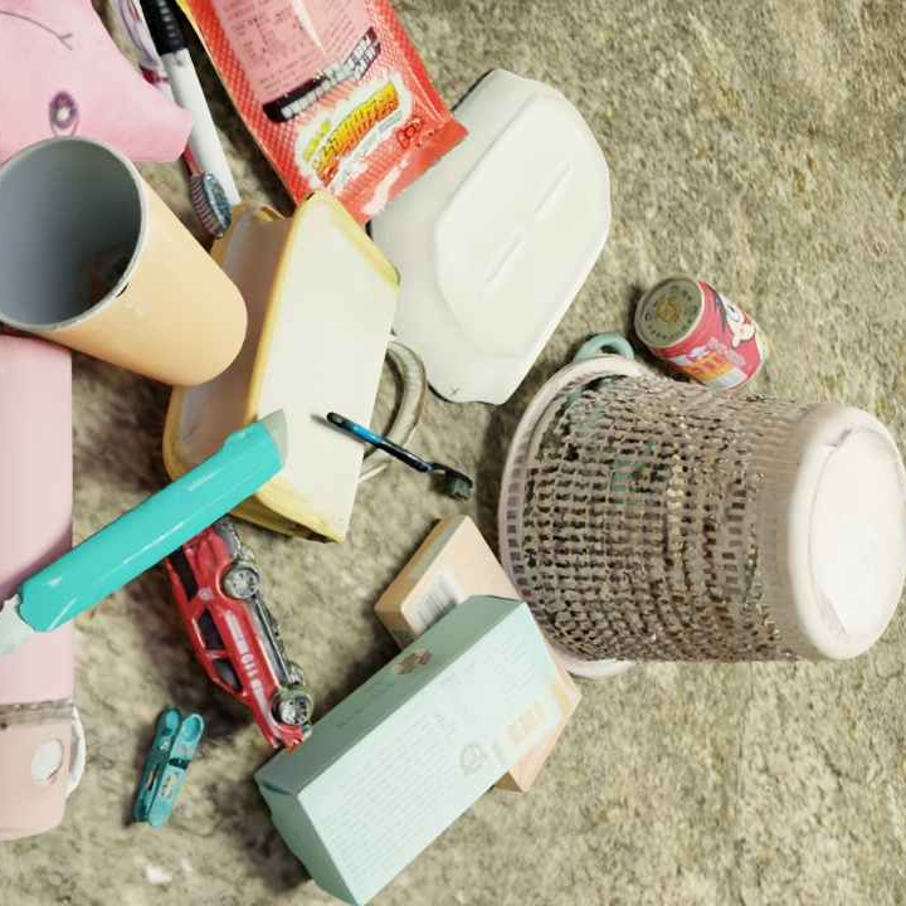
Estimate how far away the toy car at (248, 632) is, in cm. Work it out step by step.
Opposite edges: (200, 533), (292, 748)
Actual size parallel to the image plane ≈ 11.5 cm
Size in pixels = √((292 - 200)² + (748 - 533)²) = 234 px
Focal length ≈ 1150 px
Depth = focal length · actual size / size in pixels = 1150 · 11.5 / 234 = 56.5 cm
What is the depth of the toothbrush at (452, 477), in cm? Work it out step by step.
Opposite edges: (326, 420), (470, 492)
Actual size parallel to the image plane ≈ 9.0 cm
Size in pixels = √((470 - 326)² + (492 - 420)²) = 161 px
Depth = focal length · actual size / size in pixels = 1150 · 9.0 / 161 = 64.3 cm
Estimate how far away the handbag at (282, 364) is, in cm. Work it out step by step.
Opposite edges: (325, 192), (251, 523)
Actual size parallel to the image plane ≈ 18.3 cm
Size in pixels = √((325 - 251)² + (523 - 192)²) = 339 px
Depth = focal length · actual size / size in pixels = 1150 · 18.3 / 339 = 62.1 cm
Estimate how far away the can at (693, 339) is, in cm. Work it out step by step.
Opposite edges: (643, 295), (758, 369)
Actual size parallel to the image plane ≈ 10.7 cm
Size in pixels = √((758 - 643)² + (369 - 295)²) = 137 px
Depth = focal length · actual size / size in pixels = 1150 · 10.7 / 137 = 89.8 cm
